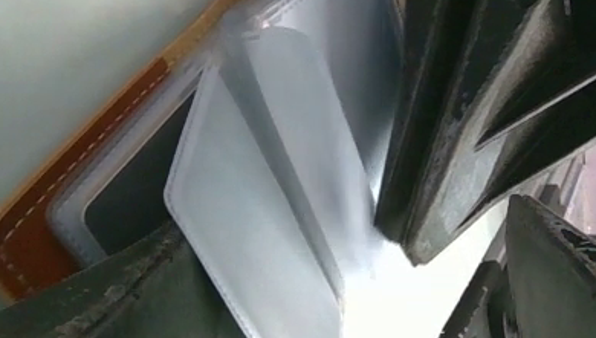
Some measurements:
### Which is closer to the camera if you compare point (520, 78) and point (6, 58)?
Point (6, 58).

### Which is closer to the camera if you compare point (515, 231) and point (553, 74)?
Point (515, 231).

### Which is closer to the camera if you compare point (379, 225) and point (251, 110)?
Point (251, 110).

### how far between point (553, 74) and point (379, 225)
6.6 centimeters.

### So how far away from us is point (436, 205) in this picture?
17.6 centimeters.

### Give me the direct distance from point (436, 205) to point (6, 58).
10.8 centimeters.

